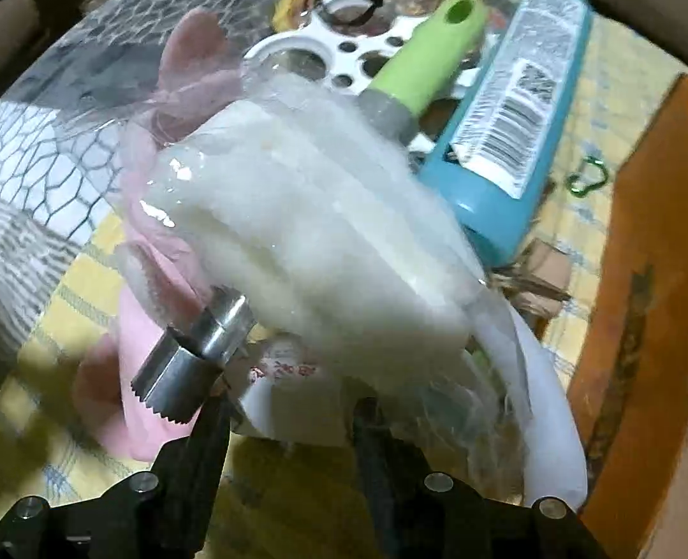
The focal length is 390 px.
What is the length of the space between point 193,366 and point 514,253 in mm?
95

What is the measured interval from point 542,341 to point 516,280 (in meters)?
0.032

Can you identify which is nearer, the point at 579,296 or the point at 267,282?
the point at 267,282

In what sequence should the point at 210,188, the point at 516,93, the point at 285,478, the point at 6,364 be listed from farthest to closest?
the point at 6,364
the point at 285,478
the point at 516,93
the point at 210,188

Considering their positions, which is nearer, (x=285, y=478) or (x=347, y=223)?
(x=347, y=223)

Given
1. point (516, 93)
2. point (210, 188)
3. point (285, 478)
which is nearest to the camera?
point (210, 188)

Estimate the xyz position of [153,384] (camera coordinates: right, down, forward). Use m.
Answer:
(-0.049, 0.027, 0.092)

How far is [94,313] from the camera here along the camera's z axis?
0.578 feet

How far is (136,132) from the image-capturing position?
0.464 ft

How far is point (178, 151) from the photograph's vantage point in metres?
0.086

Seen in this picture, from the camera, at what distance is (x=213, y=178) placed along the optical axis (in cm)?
8.3

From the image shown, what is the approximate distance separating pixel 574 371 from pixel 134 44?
424mm

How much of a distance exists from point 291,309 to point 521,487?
0.125m

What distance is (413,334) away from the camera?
0.087 metres

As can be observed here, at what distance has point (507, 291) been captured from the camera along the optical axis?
15.8 cm

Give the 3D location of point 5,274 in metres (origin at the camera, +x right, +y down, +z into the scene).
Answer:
(-0.225, -0.008, 0.193)

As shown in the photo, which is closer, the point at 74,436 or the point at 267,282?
the point at 267,282

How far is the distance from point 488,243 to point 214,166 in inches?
2.91

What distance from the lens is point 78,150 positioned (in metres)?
0.232

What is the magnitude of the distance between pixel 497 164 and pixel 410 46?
67 mm

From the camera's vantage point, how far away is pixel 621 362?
4.53 inches

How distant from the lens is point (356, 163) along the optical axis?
0.090m

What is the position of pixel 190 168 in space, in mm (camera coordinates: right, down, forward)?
(-35, -26, 84)
